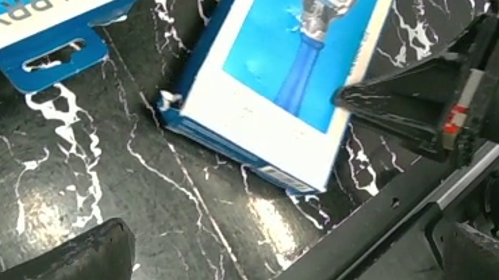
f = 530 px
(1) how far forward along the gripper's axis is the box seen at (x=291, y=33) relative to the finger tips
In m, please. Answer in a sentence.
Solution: Ignoring sideways offset, the box seen at (x=291, y=33) is ahead of the fingertips along the approach axis by 0.223 m.
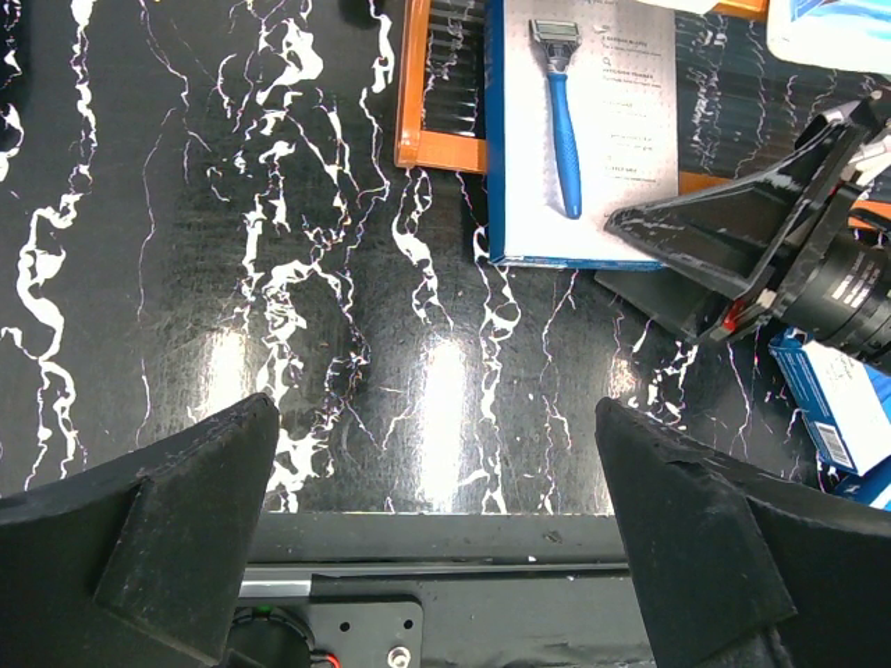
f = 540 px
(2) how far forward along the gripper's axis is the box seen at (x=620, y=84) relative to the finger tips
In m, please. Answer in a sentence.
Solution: Ignoring sideways offset, the box seen at (x=620, y=84) is ahead of the fingertips along the approach axis by 0.244 m.
